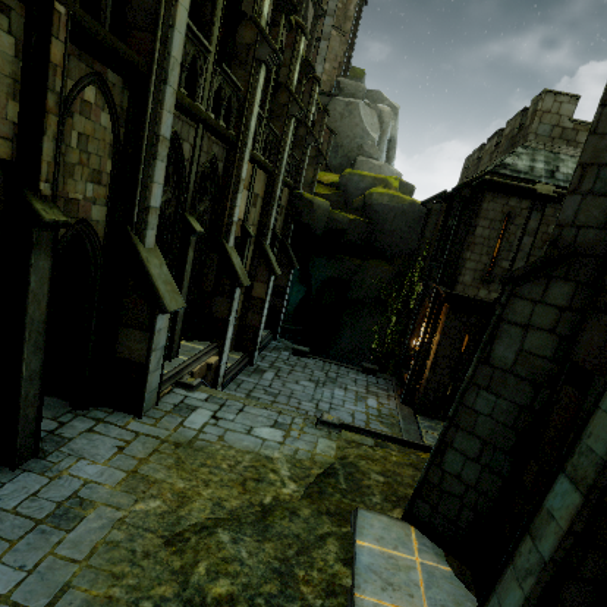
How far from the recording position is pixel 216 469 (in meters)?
8.39

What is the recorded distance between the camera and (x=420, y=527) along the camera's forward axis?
7420mm

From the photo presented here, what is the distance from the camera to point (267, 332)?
89.2ft

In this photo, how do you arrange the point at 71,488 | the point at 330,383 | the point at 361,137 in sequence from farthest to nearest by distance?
1. the point at 361,137
2. the point at 330,383
3. the point at 71,488

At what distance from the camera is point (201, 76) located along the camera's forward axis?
1163 cm

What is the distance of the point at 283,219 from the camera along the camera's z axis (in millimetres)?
26831

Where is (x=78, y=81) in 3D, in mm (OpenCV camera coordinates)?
(-3412, -3297, 7343)

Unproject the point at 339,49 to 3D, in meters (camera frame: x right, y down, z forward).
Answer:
(2.78, -20.30, 40.72)

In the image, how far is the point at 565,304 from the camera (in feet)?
20.2

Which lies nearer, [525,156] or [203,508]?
[203,508]

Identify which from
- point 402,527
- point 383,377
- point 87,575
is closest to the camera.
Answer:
point 87,575

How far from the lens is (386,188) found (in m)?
33.0

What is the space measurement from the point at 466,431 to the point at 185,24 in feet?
28.8

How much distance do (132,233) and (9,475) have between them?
4809 mm

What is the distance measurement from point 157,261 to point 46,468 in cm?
449

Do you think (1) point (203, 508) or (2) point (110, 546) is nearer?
(2) point (110, 546)

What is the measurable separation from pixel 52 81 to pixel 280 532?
7118mm

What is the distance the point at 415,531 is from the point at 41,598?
17.9ft

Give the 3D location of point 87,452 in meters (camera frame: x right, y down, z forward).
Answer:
(-3.87, 2.67, 7.96)

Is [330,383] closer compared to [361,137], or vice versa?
[330,383]

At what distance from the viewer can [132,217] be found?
916 cm

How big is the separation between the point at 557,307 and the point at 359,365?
23620 mm

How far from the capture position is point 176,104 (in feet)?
34.7
